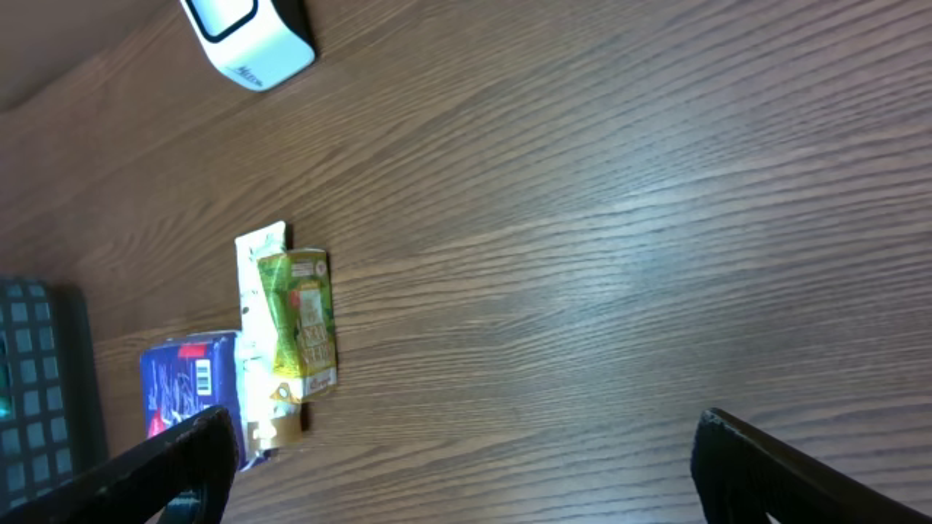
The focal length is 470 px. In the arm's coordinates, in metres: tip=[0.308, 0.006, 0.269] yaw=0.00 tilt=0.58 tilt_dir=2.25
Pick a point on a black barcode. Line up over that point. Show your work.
Black barcode: pixel (201, 364)
Where the gripper would land: (607, 311)
Gap right in the image ≈ -0.368 m
Gap up in the image ≈ -0.062 m
Image right, in the arm's axes = (cos(yaw), sin(yaw)) = (cos(0.00), sin(0.00)) = (1.000, 0.000)
Image up, in the arm's axes = (-sin(yaw), cos(yaw)) = (0.000, 1.000)
Move = gap right × image right + gap up × image up = -0.368 × (1.000, 0.000) + (-0.062) × (0.000, 1.000) = (-0.368, -0.062) m
Goal = tip + move = (0.308, 0.006) + (-0.368, -0.062) = (-0.060, -0.056) m
Length of the move = √((-0.368)² + (-0.062)²) = 0.373 m
Lined up already (within 0.02 m)? 0.373 ≥ 0.02, so no
